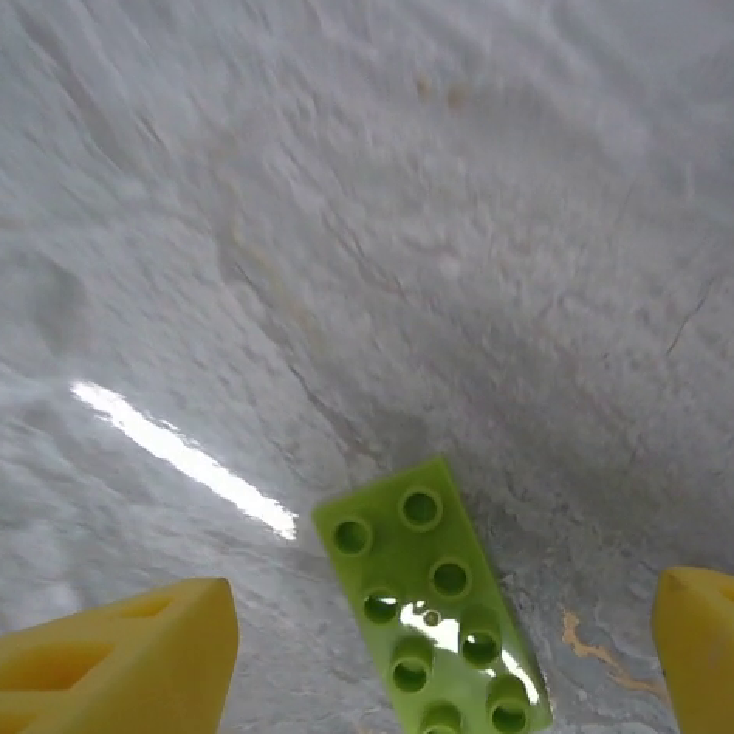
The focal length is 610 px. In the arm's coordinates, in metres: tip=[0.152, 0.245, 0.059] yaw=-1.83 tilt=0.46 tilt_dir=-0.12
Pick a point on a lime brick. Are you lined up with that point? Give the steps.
Lime brick: at (428, 609)
Going straight down, the gripper lands at: (455, 540)
Error right in the image ≈ -0.006 m
Error up in the image ≈ -0.015 m
Image right, in the arm's axes = (cos(yaw), sin(yaw)) = (cos(-1.83), sin(-1.83)) = (-0.256, -0.967)
Image up, in the arm's axes = (-sin(yaw), cos(yaw)) = (0.967, -0.256)
Move = error right × image right + error up × image up = -0.006 × (-0.256, -0.967) + (-0.015) × (0.967, -0.256) = (-0.013, 0.010) m
New position = tip + move = (0.152, 0.245) + (-0.013, 0.010) = (0.139, 0.255) m
Distance to move = √((-0.013)² + 0.010²) = 0.016 m
Lined up (within 0.02 m)? 0.016 < 0.02, so yes
